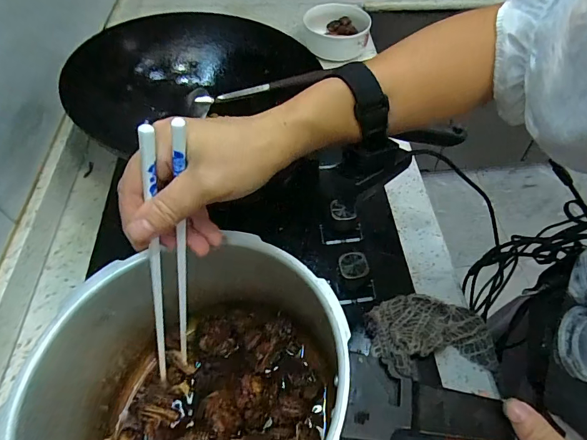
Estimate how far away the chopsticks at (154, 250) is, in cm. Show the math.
Edge pixels: (181, 118), (181, 360)
Real size ≈ 18.0 cm
Size in pixels = 360 - 118 = 242 px
Focal length ≈ 390 px
Depth = focal length × real size / size in pixels = 390 × 18.0 / 242 = 29.0 cm
